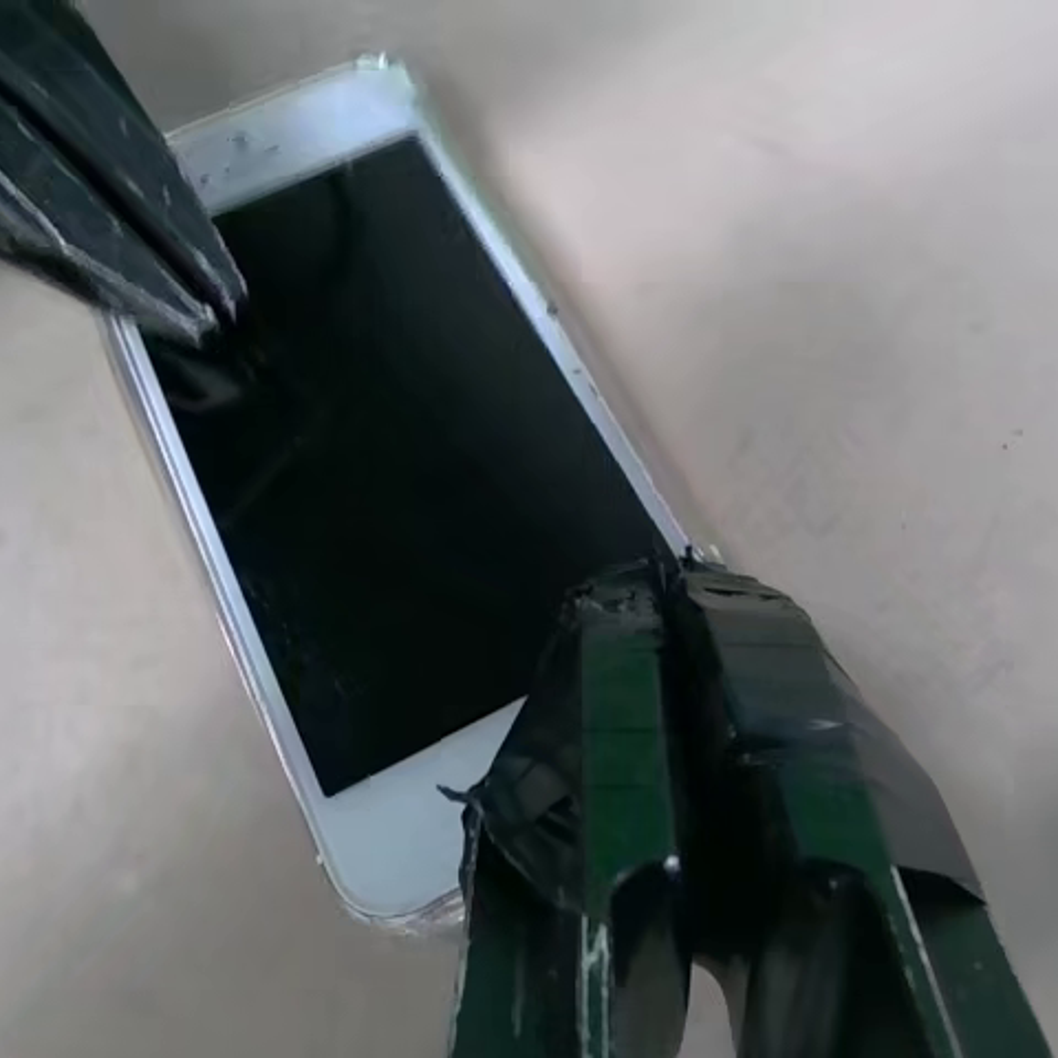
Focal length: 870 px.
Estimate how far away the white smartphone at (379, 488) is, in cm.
11.4
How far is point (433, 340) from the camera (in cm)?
12.1
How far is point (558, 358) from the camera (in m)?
0.120
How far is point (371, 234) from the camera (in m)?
0.127
